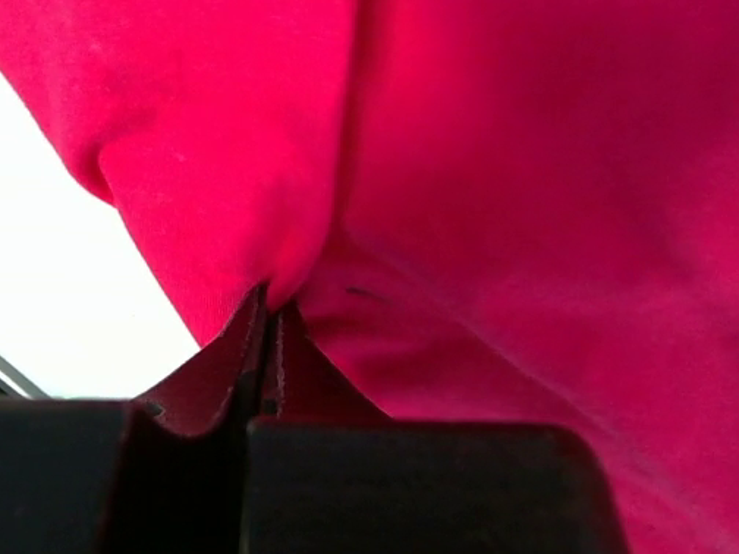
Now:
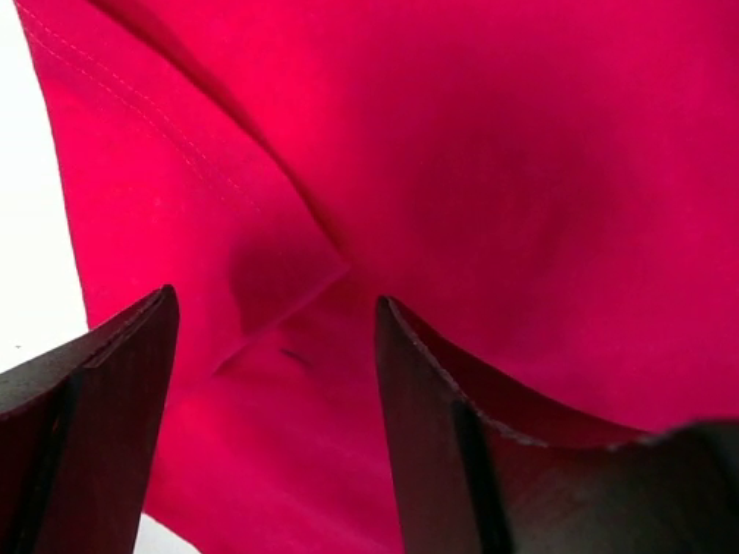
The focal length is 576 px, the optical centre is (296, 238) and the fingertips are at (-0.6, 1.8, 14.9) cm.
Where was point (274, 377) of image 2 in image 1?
[347, 322]
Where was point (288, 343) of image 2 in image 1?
[354, 281]
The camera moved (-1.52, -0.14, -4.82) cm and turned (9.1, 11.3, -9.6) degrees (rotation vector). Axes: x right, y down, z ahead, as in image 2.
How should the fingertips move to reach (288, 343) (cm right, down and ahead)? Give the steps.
In image 1: (354, 281)
Lens distortion: small
Corrected for the turn = (354, 281) rotated by (-9.1, -11.3, 9.6) degrees = (224, 375)
Disparity in x = 224 - 288 = -64 px
Pixels from centre = 224 - 296 = -72 px
Depth = (focal length · move right - pixels from centre · move ahead) / disparity = (576 · (-1.52) - (-72) · (-4.82)) / (-64) = (-875.52 - 347.04) / (-64) = -1222.56 / (-64) = 19.1 cm
Right of the camera = (x - centre x) · depth / focal length = (288 - 296) · 19.1 / 576 = -0.3 cm
Down from the camera = (y - centre y) · depth / focal length = (343 - 238) · 19.1 / 576 = 3.5 cm
From the fingertips = (right, down, depth) - fingertips = (-0.3, 3.5, 19.1) - (-0.6, 1.8, 14.9) = (0.3, 1.7, 4.2) cm
Between the fingers? no
